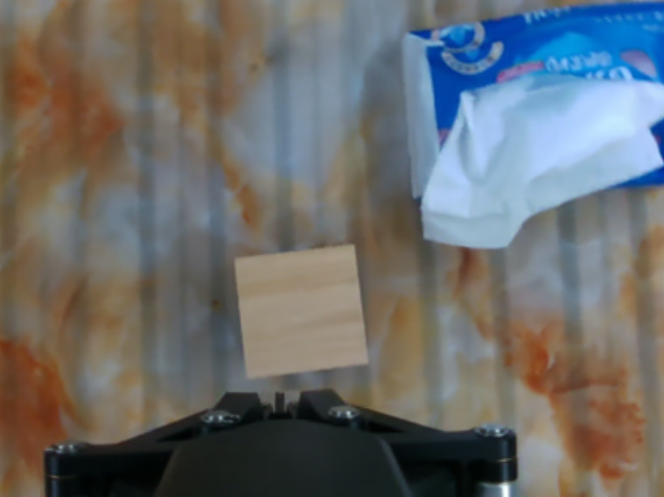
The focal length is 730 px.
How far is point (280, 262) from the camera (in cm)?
36.2
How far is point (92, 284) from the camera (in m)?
0.420
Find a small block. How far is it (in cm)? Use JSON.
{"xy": [302, 325], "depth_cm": 35.9}
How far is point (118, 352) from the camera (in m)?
0.417
